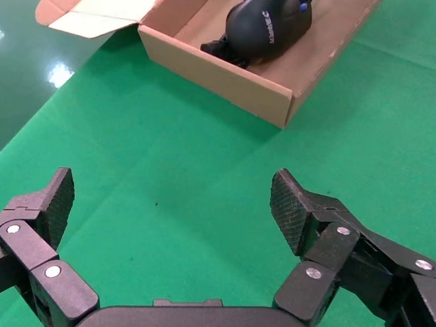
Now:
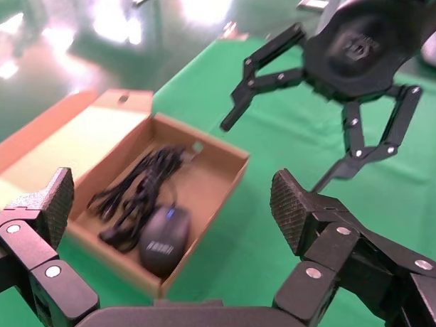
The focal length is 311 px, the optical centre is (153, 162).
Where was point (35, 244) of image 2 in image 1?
on the gripper
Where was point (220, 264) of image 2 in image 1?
[368, 83]
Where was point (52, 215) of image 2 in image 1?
on the gripper
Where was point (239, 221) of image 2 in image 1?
[399, 29]
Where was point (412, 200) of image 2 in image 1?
out of view
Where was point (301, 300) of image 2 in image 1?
on the gripper
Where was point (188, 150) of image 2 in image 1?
out of view
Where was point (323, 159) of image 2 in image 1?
out of view
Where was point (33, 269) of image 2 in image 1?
on the gripper
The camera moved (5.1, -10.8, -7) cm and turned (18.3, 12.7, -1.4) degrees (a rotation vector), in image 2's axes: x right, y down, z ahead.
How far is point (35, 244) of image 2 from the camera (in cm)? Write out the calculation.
In image 1: it moves with the camera, so can't triangulate
Estimated depth ≈ 9.7 cm
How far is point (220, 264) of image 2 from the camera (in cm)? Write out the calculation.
In image 1: (368, 83)
Lens distortion: small
With the camera's turn undone = (368, 83) rotated by (-18.3, -12.7, 1.4) degrees = (275, 191)
Disparity in y = 191 - 264 = -73 px
Pixels from centre = 191 - 162 = 29 px
Depth = (focal length × move down - pixels from centre × move ahead) / disparity = (311 × (-10.8) - 29 × (-7)) / (-73) = (-3358.8 - (-203)) / (-73) = -3155.8 / (-73) = 43.2 cm
